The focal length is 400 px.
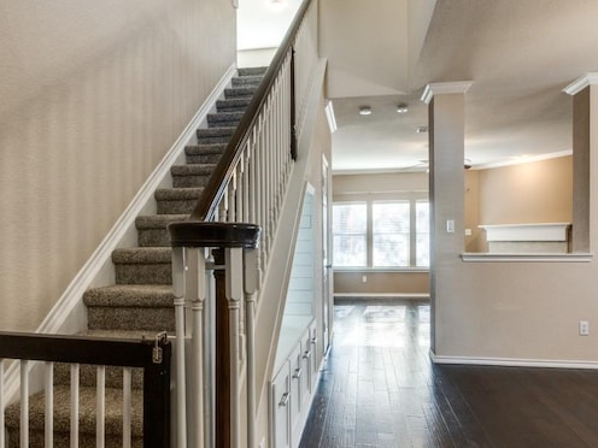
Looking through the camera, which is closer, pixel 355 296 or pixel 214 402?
pixel 214 402

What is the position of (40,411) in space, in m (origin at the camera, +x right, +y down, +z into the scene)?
(-0.99, 0.72, 1.53)

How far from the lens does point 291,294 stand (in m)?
3.52

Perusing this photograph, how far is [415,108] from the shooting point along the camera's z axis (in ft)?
14.7

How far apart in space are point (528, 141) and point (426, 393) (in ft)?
14.9

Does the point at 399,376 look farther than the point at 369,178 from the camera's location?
No

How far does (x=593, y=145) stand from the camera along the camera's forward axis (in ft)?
12.0

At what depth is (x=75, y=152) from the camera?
81.7 inches

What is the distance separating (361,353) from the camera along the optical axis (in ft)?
14.0

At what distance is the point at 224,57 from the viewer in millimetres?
4159

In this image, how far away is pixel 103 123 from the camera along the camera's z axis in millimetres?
2289

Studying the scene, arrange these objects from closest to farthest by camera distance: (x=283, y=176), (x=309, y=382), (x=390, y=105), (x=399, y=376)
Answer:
(x=283, y=176) → (x=309, y=382) → (x=399, y=376) → (x=390, y=105)

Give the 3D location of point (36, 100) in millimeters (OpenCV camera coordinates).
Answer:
(-1186, -559, 1826)

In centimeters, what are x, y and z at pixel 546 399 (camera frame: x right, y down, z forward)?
(193, 136, 300)

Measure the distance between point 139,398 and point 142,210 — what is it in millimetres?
1305

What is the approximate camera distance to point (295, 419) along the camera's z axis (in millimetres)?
2348

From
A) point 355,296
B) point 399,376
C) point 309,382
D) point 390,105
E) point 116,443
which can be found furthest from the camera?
point 355,296

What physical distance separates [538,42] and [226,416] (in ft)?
10.9

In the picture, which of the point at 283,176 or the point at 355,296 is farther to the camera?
the point at 355,296

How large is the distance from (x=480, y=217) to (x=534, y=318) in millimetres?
4839

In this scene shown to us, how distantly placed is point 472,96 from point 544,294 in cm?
212

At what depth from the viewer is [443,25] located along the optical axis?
2746 mm

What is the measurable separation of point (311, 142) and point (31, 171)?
1730 mm
